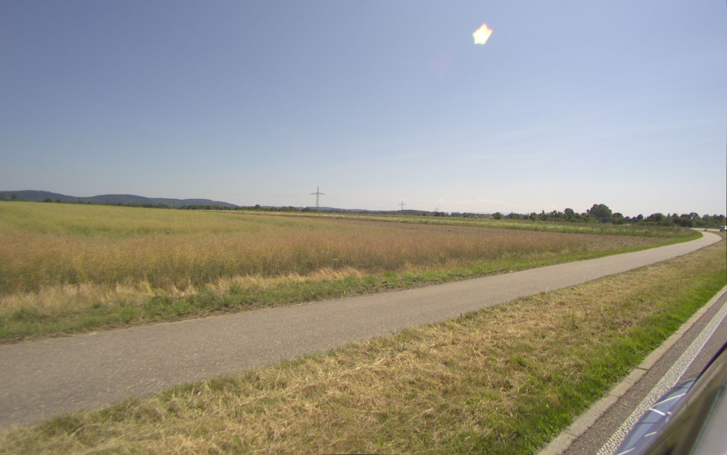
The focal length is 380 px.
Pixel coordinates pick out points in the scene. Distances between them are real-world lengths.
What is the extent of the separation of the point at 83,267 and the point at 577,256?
20857 mm

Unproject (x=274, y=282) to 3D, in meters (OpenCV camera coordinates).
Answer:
(-2.14, 1.45, 9.56)

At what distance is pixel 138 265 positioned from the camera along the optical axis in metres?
8.22

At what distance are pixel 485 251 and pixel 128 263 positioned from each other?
524 inches

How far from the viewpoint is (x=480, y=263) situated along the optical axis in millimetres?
14209

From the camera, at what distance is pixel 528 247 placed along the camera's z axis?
1951 cm

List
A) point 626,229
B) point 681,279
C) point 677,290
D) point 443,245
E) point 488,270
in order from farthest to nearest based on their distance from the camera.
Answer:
point 626,229 > point 443,245 > point 488,270 > point 681,279 > point 677,290

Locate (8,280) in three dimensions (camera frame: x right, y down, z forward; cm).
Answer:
(-654, 103, 701)

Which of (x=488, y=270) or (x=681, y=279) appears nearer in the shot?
(x=681, y=279)

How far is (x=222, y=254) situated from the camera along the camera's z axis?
9116 mm

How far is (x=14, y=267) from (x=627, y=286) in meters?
13.5

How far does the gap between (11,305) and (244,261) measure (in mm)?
4270

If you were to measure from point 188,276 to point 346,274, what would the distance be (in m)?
4.38

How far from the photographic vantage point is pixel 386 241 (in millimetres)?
14514

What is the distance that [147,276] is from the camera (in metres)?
8.02

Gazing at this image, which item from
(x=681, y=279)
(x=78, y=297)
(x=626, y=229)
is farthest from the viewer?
(x=626, y=229)

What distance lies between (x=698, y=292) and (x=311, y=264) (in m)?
9.94

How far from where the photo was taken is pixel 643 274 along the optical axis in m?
12.8

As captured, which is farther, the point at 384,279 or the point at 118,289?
the point at 384,279

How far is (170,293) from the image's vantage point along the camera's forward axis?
817 cm

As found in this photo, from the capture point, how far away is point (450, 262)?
14611 mm

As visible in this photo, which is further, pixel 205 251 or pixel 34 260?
pixel 205 251

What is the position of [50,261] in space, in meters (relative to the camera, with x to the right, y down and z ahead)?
(-5.99, 0.71, 7.32)
